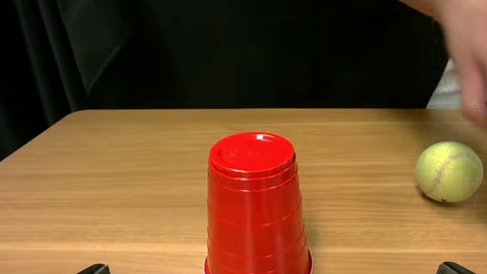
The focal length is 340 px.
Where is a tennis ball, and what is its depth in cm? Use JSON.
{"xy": [448, 171], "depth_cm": 34.4}
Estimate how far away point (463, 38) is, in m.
0.288
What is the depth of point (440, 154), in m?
0.354
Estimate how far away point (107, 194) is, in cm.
39.5
